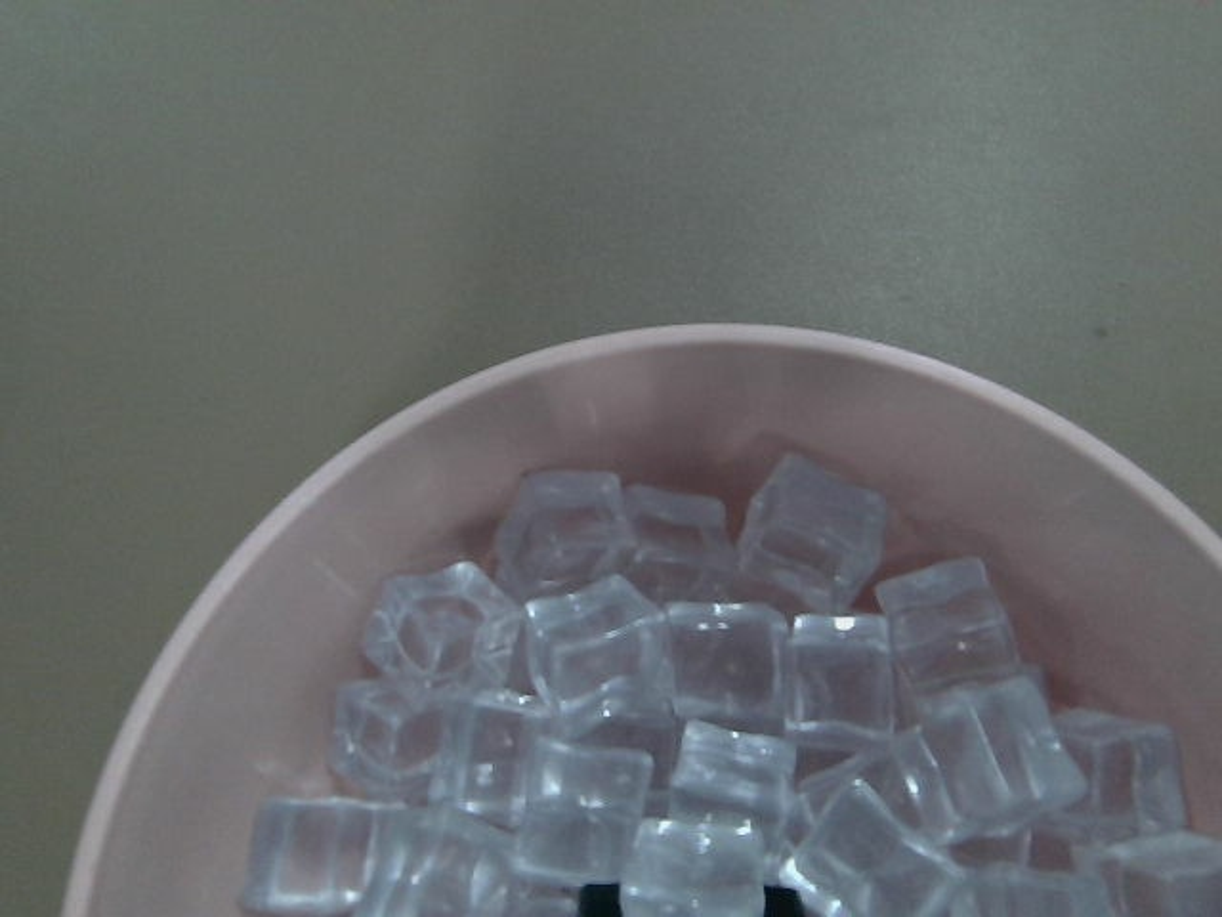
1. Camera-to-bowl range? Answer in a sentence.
It's about 15.6 centimetres away.
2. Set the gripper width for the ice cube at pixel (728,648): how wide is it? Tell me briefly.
Probably around 2.2 centimetres.
